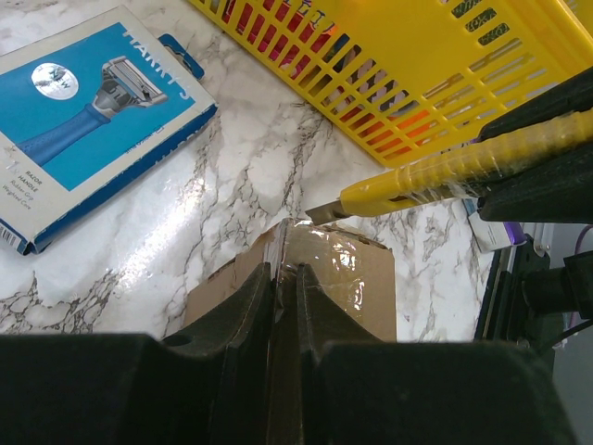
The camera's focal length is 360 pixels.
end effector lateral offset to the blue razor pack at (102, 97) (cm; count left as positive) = +15.0
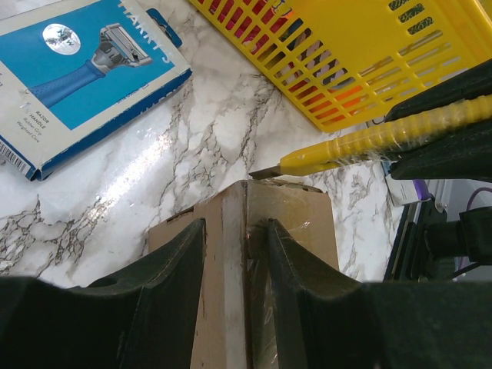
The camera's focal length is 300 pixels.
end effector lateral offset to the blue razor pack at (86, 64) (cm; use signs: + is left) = +14.4
